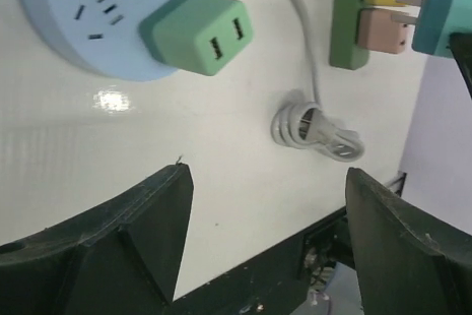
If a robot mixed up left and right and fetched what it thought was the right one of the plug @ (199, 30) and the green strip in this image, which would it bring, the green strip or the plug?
the plug

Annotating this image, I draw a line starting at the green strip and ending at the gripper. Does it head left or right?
left

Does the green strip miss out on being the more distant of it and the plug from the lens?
no

